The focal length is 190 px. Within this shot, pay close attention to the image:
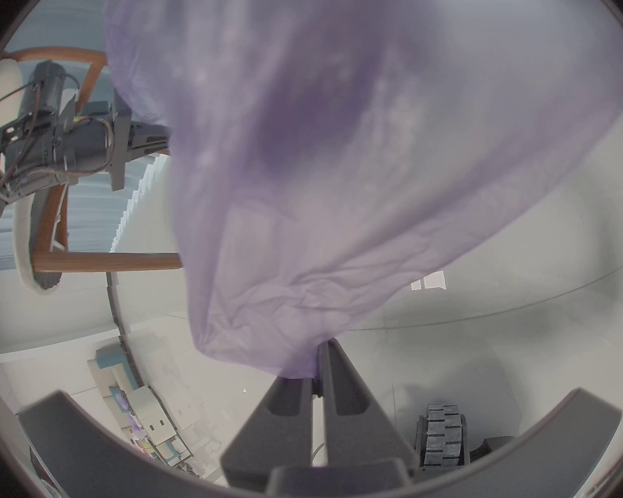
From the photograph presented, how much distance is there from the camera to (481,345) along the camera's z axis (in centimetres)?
20.9

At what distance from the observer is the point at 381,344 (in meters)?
0.29

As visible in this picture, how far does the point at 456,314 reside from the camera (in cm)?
23.0

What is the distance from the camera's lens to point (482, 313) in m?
0.21

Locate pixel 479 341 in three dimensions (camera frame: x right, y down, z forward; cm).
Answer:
(25.8, 14.4, 21.1)

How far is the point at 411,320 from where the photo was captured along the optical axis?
263 millimetres

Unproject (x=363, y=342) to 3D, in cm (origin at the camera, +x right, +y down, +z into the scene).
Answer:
(9.0, 16.5, 30.3)

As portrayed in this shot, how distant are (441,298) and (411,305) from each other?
4.7 centimetres

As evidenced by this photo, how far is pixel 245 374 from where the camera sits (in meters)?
0.49

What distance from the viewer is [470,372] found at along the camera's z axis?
21.4 cm

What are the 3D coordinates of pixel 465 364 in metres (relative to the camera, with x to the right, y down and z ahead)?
(0.248, 0.189, 0.219)

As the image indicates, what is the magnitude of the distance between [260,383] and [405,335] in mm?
422

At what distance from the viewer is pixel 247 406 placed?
510 millimetres

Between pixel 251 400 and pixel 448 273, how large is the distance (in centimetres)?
64.2

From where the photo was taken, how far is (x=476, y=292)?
215mm
